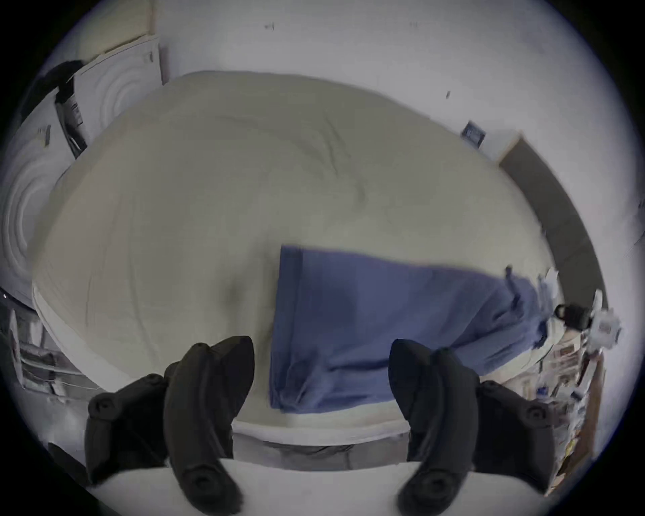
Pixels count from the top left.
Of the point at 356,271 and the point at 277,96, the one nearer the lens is the point at 356,271.
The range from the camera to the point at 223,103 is 34.2 cm.
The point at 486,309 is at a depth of 24.1 cm.
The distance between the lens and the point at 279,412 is 15.4 cm.
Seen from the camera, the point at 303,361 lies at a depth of 17.3 cm.
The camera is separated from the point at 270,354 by 17.0 cm.
